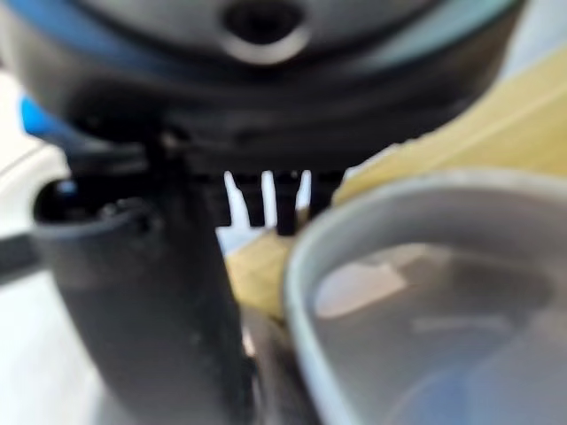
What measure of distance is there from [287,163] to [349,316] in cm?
9.9

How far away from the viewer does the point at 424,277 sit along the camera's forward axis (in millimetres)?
135

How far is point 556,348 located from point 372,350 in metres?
0.078

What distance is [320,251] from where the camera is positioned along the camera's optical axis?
127 mm

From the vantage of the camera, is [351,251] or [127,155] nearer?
[127,155]

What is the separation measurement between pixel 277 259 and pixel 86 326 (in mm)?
106

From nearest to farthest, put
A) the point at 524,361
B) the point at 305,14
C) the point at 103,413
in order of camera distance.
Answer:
the point at 305,14 < the point at 103,413 < the point at 524,361

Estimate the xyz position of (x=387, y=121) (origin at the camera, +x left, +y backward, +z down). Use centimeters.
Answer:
(-2.1, -5.3, -2.0)

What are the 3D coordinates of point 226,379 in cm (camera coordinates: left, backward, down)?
(1.6, -7.6, 4.6)

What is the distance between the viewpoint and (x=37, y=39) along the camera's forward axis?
3.8cm

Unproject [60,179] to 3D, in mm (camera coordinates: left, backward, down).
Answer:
(44, -53, -8)

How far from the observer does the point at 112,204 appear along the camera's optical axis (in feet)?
0.177

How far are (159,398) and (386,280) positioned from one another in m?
0.111

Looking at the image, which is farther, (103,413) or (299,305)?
(299,305)

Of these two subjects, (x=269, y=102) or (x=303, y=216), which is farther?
(x=303, y=216)

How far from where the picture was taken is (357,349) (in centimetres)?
12.5

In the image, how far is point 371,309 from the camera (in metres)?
0.135

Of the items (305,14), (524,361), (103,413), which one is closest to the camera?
(305,14)

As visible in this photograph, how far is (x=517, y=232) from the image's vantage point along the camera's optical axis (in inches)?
4.75

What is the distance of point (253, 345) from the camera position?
0.097 meters

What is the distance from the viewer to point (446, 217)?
0.124 m

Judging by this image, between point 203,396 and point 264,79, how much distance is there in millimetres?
82

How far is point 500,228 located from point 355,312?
0.253 ft
